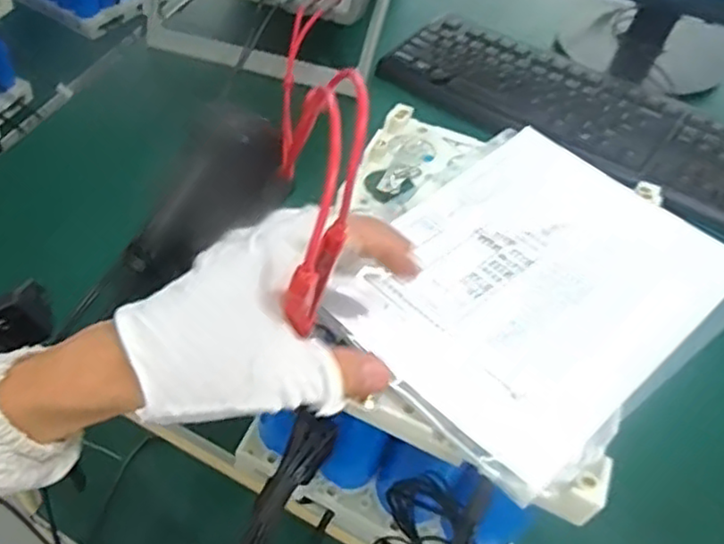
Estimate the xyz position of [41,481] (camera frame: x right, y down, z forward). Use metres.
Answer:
(-0.156, 0.102, 0.305)

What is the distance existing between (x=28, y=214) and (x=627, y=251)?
24.82 inches

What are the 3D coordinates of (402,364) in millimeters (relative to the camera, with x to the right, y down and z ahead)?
(16, 45, 349)

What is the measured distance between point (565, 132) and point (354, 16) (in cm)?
24.2

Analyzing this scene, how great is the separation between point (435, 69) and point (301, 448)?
556mm

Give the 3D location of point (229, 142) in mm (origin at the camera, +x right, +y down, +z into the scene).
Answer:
(-107, -103, 518)

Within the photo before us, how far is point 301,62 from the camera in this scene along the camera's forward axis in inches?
29.01

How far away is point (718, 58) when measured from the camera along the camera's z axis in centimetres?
88.5

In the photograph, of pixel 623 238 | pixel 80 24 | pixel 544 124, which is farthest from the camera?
pixel 80 24

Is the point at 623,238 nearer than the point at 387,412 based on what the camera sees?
No

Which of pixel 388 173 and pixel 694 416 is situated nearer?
pixel 388 173

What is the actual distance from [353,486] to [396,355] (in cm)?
13.9

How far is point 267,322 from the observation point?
0.29m

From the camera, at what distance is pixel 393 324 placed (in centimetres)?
36.4

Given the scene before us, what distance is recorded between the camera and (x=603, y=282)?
1.329 feet

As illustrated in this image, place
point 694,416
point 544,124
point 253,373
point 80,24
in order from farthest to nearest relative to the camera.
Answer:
point 80,24 → point 544,124 → point 694,416 → point 253,373

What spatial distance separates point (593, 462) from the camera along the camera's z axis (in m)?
0.34

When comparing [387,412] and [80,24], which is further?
[80,24]

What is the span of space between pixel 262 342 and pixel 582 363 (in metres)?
0.17

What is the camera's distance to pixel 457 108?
2.475 feet

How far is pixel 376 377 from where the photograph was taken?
307mm

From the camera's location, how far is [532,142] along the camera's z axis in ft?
1.55

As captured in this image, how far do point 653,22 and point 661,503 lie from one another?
1.816 feet
